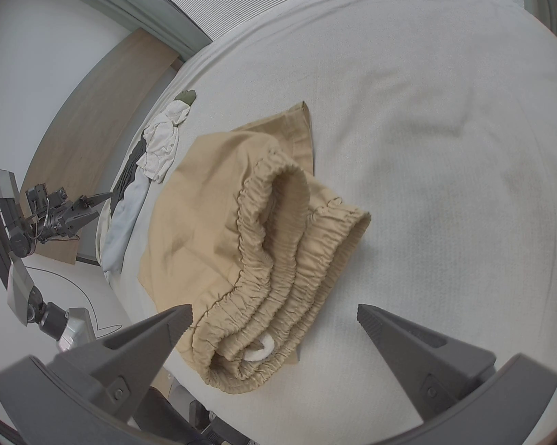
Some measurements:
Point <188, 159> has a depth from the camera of 0.209 metres.
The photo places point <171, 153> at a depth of 0.350 metres.
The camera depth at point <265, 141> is 0.142 metres.
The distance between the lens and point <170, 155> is 0.348 metres.
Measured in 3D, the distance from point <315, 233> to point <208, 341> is 0.088 metres.
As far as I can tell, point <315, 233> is 0.101 metres from the camera.
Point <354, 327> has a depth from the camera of 0.103 metres.
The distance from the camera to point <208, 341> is 0.086 metres.
